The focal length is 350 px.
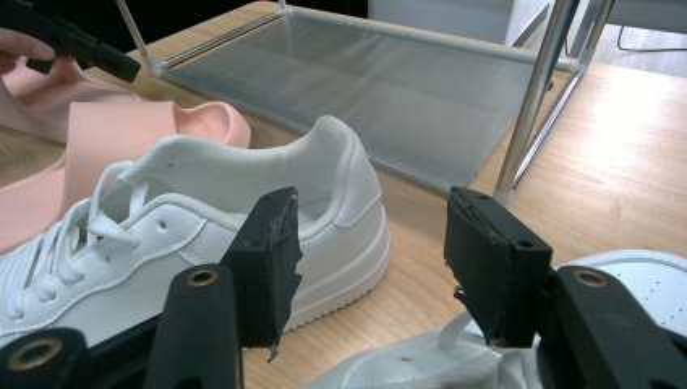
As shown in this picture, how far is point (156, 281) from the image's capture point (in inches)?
6.21

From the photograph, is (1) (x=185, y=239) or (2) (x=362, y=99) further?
(2) (x=362, y=99)

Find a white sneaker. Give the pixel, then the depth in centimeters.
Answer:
(422,360), 9.8 centimeters

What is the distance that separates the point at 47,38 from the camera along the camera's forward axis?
0.306 metres

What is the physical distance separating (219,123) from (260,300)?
0.921ft

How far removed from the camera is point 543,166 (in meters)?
0.294

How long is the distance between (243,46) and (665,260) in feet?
1.733

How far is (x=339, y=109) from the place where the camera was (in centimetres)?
37.7

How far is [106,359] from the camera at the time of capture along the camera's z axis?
0.198 ft

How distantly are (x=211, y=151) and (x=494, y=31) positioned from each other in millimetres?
1709

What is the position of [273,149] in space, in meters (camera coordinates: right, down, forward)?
(-0.042, -0.028, 0.215)

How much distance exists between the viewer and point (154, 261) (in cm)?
15.5

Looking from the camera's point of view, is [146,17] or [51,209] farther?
[146,17]

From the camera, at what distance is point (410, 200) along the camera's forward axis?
11.00 inches

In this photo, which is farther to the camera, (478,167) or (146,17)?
(146,17)

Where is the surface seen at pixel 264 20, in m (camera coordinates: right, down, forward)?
(-0.130, -0.294, 0.589)

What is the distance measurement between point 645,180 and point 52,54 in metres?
0.512

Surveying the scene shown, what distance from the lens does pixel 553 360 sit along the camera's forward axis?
0.069 metres
